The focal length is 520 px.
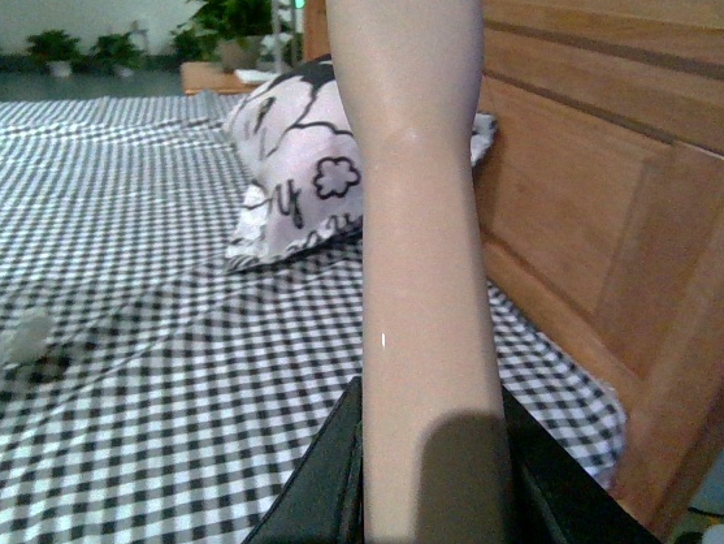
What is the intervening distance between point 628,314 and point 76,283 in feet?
2.122

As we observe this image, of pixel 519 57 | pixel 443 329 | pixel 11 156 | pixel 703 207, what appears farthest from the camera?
pixel 11 156

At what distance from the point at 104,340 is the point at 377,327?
0.551 m

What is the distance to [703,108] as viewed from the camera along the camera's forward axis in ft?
1.319

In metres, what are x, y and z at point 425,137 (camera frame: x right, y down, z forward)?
(0.013, -0.027, 0.103)

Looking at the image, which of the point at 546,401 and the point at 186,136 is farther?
the point at 186,136

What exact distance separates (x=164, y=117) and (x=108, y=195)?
46.5 centimetres

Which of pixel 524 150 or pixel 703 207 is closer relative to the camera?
pixel 703 207

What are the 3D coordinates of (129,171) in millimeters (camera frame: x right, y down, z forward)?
(-443, -192, 999)

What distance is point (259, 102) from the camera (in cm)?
90.8

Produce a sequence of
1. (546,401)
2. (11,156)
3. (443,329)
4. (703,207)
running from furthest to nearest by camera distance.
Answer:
(11,156), (546,401), (703,207), (443,329)

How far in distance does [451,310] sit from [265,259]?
637mm

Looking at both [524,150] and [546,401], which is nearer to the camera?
[546,401]

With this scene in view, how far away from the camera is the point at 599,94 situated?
0.509 m

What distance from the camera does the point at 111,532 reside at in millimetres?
379

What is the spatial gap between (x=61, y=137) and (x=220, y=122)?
0.344m

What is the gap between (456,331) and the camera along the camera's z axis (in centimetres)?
8.4

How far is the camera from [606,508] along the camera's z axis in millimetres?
66

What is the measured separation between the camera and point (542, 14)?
0.575 meters

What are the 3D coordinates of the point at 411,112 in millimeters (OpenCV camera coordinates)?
(10, -32, 105)

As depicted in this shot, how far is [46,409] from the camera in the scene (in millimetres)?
476

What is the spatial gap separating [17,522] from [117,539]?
0.075 meters

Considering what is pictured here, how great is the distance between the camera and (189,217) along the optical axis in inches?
33.07
